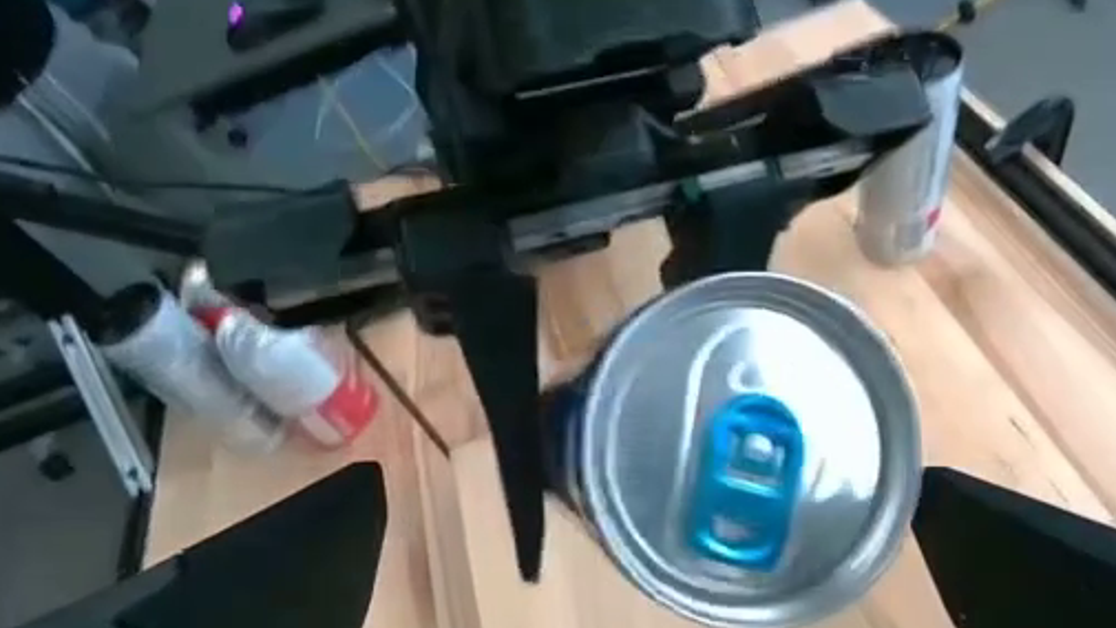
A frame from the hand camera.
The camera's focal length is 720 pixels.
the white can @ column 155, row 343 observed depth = 19 inches.
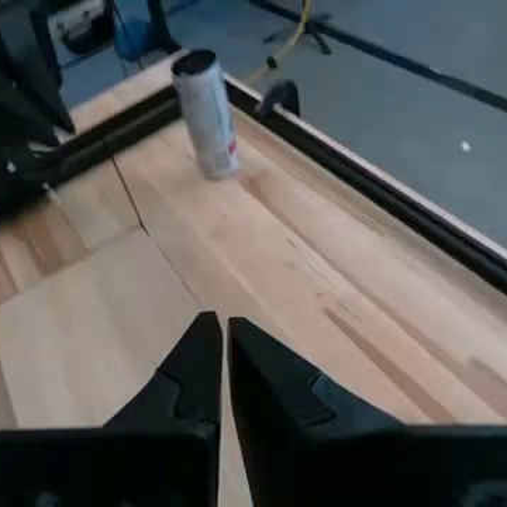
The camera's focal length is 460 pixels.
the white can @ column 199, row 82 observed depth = 20 inches.
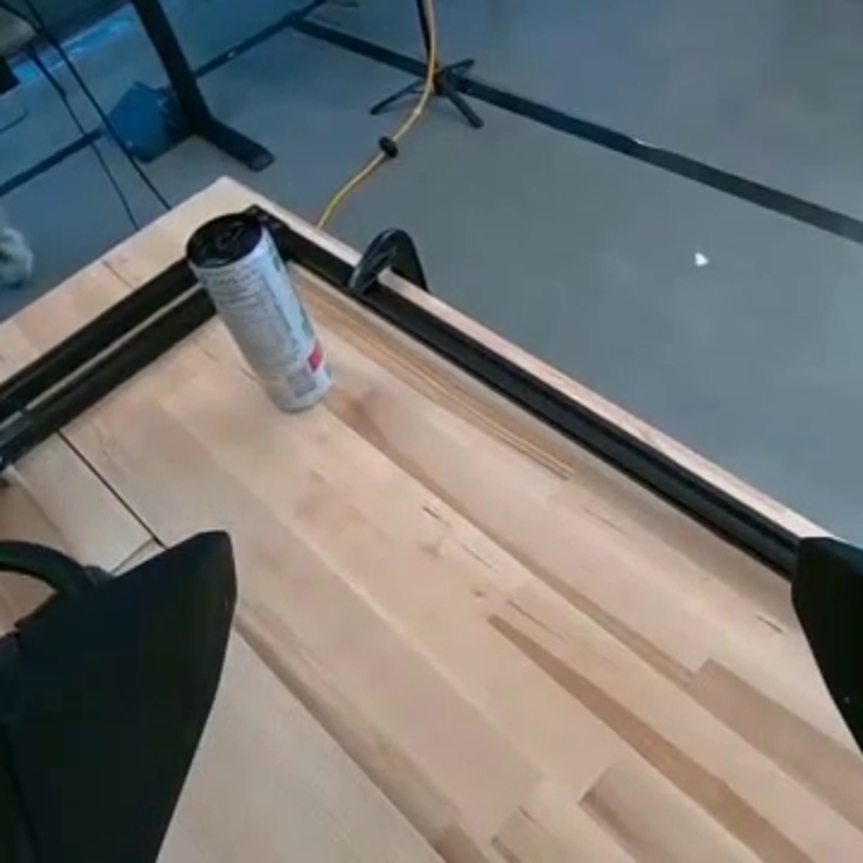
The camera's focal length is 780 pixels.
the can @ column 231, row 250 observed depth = 21 inches.
